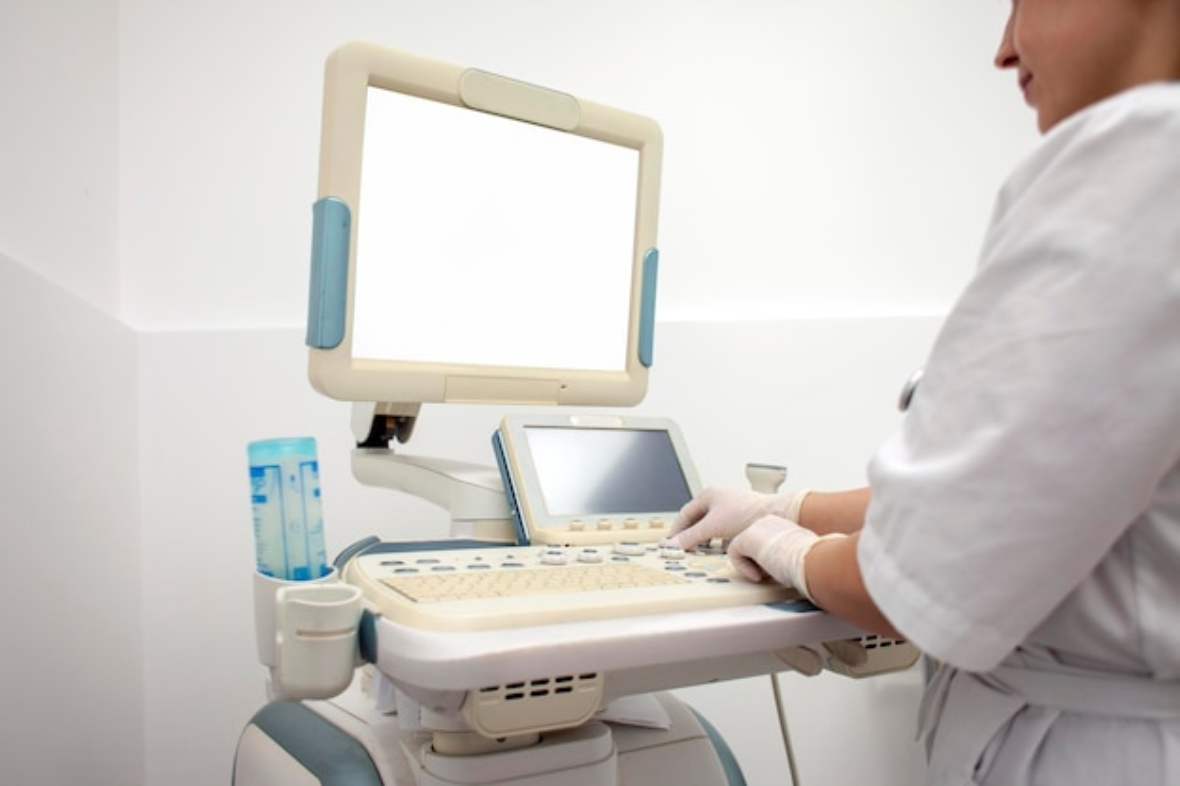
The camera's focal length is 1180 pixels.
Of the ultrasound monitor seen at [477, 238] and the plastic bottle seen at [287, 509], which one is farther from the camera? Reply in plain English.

Farther: the ultrasound monitor

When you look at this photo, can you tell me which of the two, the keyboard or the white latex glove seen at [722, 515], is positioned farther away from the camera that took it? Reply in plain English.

The white latex glove, it's more distant.

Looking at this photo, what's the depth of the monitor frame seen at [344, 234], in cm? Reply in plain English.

Roughly 132cm from the viewpoint.

